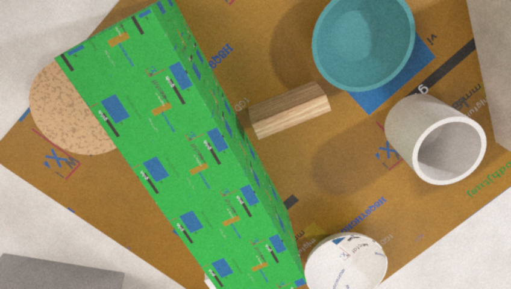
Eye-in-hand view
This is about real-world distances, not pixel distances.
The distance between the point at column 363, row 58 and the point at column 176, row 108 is 7.8in.
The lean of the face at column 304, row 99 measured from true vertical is 1°.
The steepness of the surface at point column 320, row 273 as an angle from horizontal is 43°.
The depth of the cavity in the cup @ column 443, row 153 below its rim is 2.5in.
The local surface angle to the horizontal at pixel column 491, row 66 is 90°.
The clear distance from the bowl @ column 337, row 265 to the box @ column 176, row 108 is 1.6in.
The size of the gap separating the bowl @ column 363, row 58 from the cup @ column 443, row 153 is 1.5in.
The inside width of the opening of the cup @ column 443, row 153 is 2.2in.
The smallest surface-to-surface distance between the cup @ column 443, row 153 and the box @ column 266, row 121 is 2.9in.
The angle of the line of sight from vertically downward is 24°.
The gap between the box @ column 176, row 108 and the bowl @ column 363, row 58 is 3.4in.
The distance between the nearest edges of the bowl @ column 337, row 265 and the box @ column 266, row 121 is 5.6in.
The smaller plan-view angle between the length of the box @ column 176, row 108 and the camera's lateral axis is 64°.
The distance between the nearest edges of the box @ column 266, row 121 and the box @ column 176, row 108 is 0.5in.
